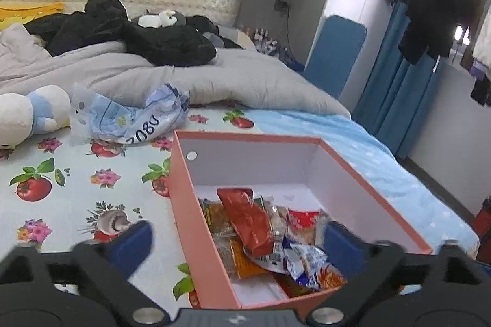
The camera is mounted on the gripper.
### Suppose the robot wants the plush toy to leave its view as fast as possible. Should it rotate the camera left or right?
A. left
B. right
B

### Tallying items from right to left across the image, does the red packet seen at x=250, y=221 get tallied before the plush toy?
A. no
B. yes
B

